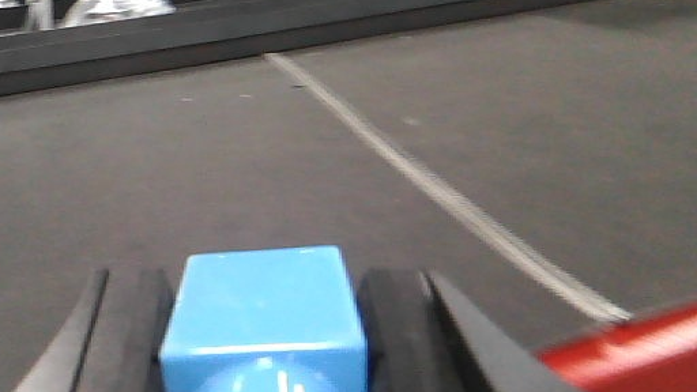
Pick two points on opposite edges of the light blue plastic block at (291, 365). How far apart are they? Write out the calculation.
Real span ≈ 2.8 cm
Opposite edges: (161, 365), (368, 365)
Apparent span = 368 - 161 = 207 px
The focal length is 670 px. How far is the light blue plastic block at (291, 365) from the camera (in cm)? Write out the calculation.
Depth = focal length * real span / apparent span = 670 * 2.8 / 207 = 9.1 cm
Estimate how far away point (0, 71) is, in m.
1.08
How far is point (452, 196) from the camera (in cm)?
71.5
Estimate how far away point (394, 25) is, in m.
1.32
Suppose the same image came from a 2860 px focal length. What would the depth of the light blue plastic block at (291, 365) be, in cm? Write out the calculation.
Depth = focal length * real span / apparent span = 2860 * 2.8 / 207 = 38.7 cm
